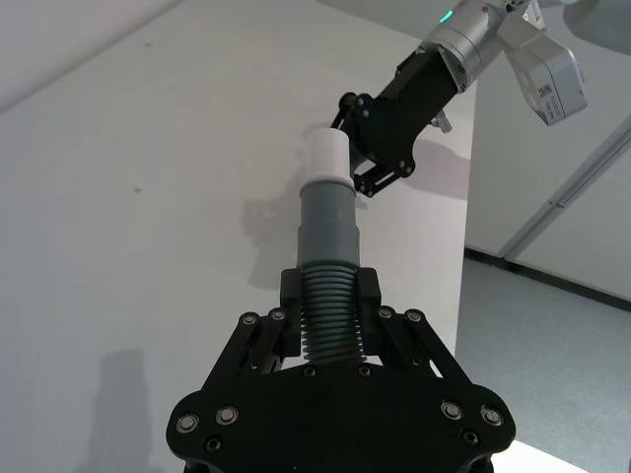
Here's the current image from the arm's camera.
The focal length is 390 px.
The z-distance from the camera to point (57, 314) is 27 centimetres.
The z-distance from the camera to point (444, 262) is 39 centimetres.
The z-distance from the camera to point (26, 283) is 28 centimetres.
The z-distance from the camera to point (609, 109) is 99 centimetres.
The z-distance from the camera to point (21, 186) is 33 centimetres.
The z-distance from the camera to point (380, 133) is 32 centimetres.
